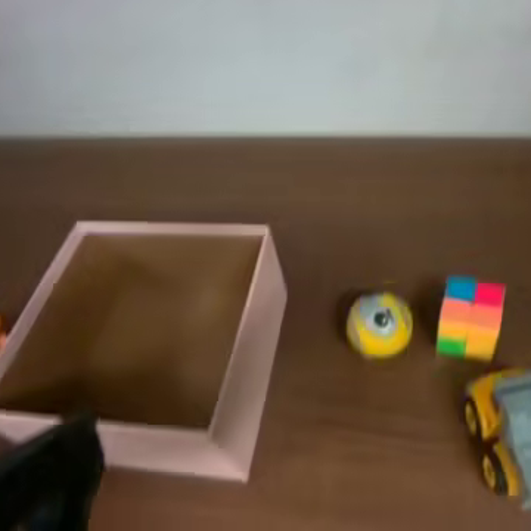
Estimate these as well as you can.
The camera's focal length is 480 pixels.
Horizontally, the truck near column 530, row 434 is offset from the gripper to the right.
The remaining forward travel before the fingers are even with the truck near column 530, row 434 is 6.7 in.
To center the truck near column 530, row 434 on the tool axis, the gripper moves 5.2 in right and 6.5 in down.
